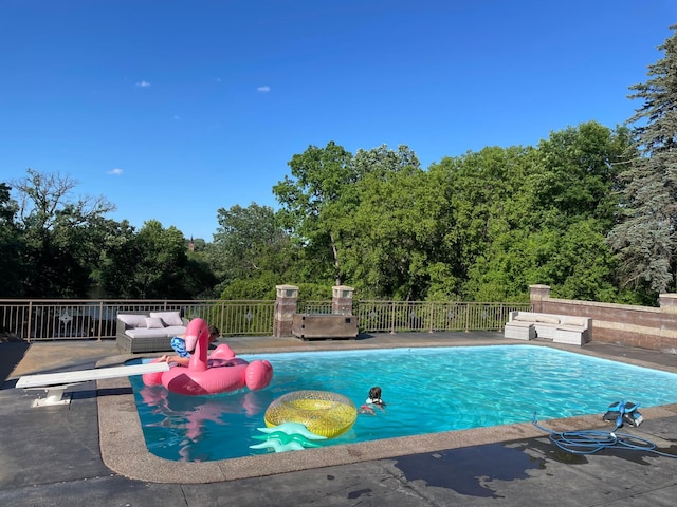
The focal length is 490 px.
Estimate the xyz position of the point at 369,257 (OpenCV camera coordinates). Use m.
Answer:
(1.70, 0.20, 26.55)

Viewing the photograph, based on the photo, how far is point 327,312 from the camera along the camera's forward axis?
15695 mm

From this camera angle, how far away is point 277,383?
9.53 meters

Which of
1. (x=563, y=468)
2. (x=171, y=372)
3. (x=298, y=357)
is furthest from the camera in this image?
(x=298, y=357)

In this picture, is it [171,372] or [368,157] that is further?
[368,157]

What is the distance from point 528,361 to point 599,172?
63.3 feet

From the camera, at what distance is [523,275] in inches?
994

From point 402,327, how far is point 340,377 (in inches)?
255

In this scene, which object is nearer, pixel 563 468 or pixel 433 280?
pixel 563 468

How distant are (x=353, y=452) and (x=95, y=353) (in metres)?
7.52

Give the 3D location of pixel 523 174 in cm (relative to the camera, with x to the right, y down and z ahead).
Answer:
(1114, -475, 2938)

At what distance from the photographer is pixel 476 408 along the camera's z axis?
8953 mm

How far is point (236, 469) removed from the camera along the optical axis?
457 cm

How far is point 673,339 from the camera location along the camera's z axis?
47.3 feet

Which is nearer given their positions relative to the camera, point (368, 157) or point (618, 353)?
point (618, 353)

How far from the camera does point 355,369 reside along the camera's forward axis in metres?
11.4

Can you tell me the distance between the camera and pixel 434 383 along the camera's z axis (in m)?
10.6

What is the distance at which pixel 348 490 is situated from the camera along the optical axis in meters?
4.21

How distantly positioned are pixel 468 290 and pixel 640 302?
333 inches

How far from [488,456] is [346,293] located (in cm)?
974

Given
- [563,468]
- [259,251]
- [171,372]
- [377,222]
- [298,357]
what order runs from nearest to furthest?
[563,468], [171,372], [298,357], [377,222], [259,251]

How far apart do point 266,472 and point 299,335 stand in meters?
8.79

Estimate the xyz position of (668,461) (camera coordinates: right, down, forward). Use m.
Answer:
(3.61, 2.28, 5.34)
